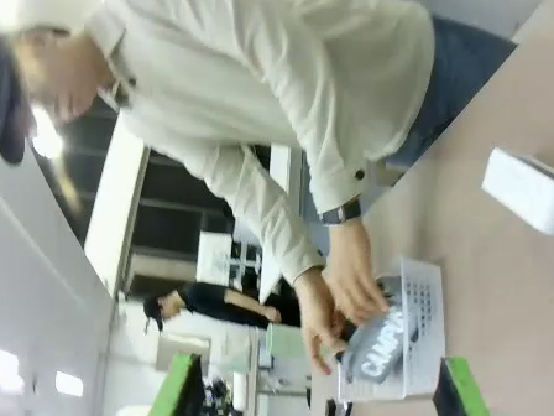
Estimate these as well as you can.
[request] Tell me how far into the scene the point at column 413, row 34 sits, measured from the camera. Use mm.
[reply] 782
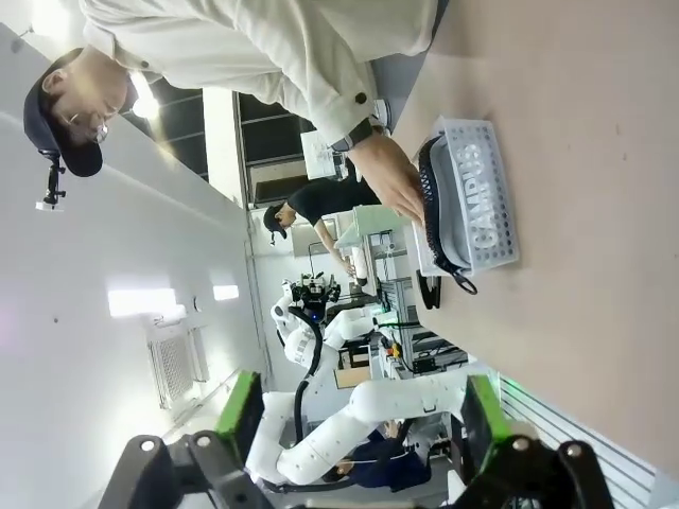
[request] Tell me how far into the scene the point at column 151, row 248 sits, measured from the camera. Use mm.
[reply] 3585
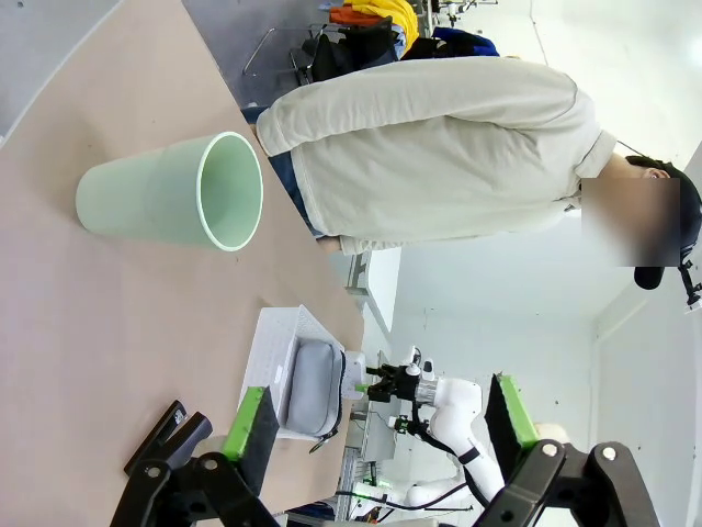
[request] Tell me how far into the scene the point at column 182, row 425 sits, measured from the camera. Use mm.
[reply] 407
